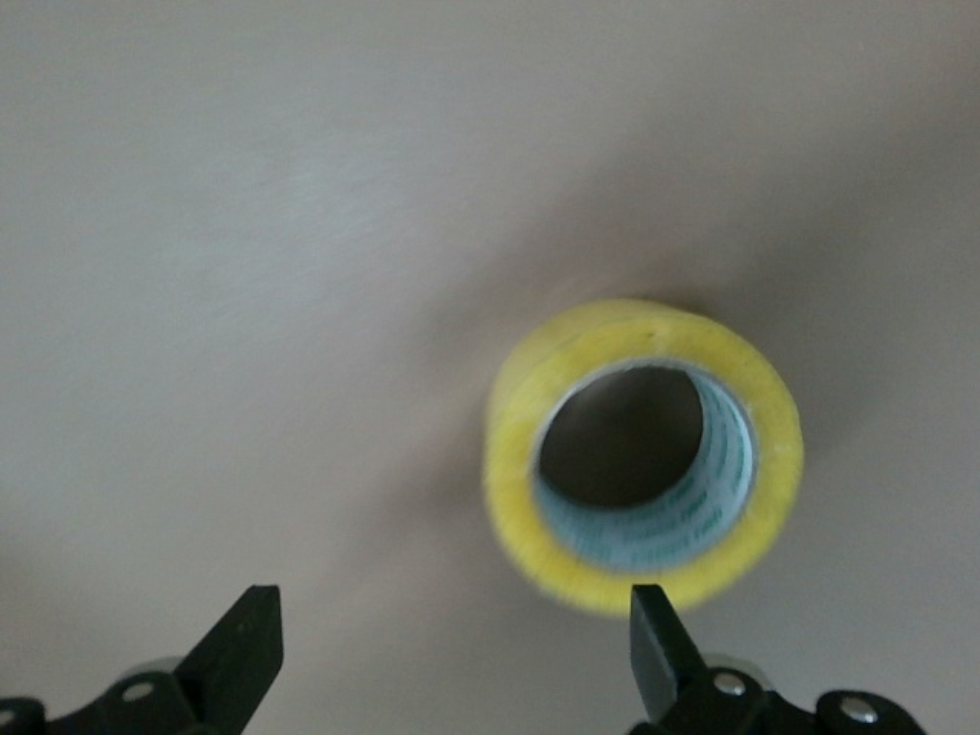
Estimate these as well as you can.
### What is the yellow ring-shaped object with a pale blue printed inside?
It is a roll of tape.

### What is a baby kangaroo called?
A joey

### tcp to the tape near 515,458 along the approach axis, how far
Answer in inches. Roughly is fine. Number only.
1

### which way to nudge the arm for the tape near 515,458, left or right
right

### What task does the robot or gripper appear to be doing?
It seems to be reaching toward a roll of tape, perhaps to pick it up.

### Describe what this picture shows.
A roll of yellow tape with a pale blue inner core sits on a plain greyish surface, with two black gripper fingers at the bottom edge.

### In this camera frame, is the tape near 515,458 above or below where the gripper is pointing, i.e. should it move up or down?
up

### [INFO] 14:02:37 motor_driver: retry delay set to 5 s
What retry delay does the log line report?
The retry delay is set to 5 s.

